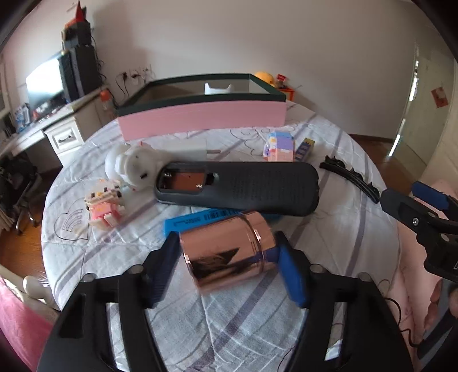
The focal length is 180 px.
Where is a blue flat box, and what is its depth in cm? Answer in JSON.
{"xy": [197, 219], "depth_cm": 13.9}
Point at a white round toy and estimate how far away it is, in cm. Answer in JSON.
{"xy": [132, 169], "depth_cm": 15.1}
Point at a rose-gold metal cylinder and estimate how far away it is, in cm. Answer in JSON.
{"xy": [227, 250], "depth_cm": 9.5}
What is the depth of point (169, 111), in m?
0.242
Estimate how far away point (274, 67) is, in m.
1.144
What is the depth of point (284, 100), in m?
0.253
